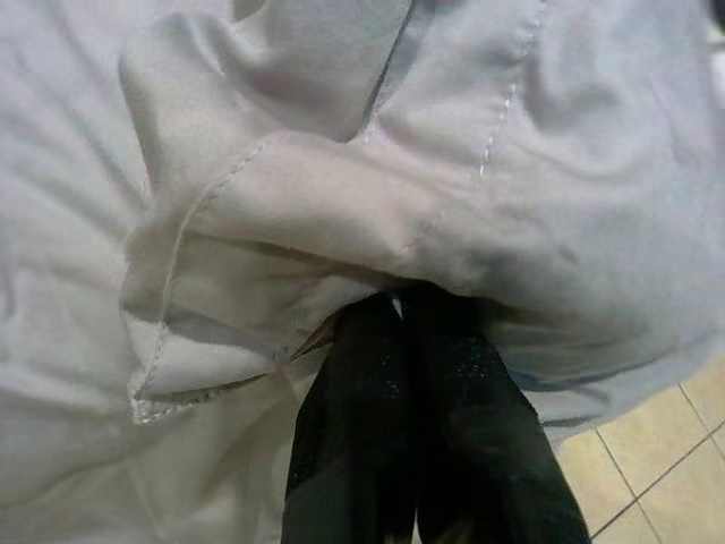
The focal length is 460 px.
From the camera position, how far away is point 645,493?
2.406ft

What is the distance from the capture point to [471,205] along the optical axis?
6.8 centimetres

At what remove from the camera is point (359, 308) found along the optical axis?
0.075 metres

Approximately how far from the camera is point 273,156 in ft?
0.234

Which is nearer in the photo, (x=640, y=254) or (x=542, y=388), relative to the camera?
(x=640, y=254)

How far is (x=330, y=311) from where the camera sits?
8.1 centimetres

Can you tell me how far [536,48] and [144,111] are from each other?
2.88 inches

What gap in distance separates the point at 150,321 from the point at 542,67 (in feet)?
0.285

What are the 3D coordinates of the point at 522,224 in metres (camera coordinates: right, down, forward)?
(0.023, -0.007, 0.067)

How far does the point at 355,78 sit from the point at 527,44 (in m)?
0.036

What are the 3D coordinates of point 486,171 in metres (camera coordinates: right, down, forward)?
(0.019, -0.016, 0.073)

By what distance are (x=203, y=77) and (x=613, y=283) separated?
73 millimetres

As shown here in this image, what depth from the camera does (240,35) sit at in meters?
0.080

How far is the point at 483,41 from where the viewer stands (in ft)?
0.284

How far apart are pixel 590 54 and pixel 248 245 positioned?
75mm

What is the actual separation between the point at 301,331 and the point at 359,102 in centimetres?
4.1

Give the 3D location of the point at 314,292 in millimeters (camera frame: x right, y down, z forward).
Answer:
(-9, 3, 75)

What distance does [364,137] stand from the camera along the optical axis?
0.075 metres

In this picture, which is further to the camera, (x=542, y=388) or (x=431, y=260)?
(x=542, y=388)

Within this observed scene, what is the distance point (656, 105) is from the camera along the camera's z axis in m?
0.088

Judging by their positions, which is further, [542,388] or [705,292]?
[542,388]
